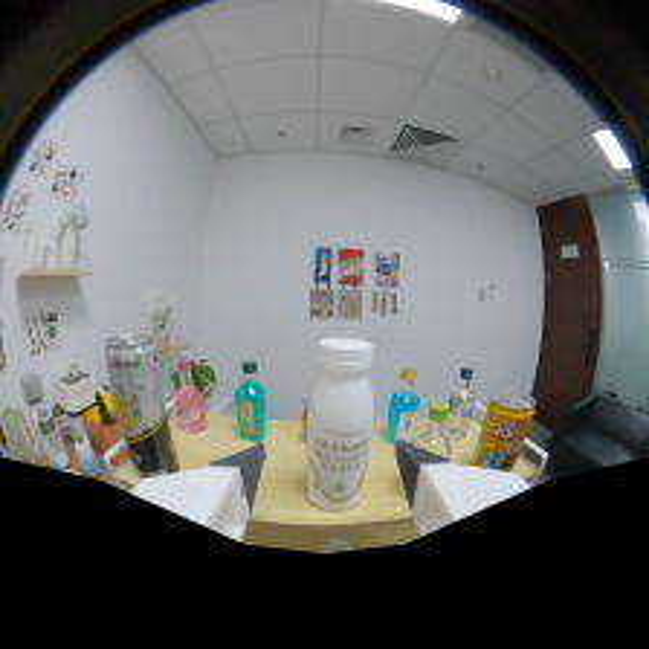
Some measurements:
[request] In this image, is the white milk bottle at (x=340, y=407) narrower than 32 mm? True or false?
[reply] False.
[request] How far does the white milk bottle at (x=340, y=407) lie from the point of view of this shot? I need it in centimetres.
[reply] 16.9 cm.
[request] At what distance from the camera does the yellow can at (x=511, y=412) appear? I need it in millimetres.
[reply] 174 mm.
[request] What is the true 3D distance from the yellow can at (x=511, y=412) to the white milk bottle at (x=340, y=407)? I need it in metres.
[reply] 0.162 m.
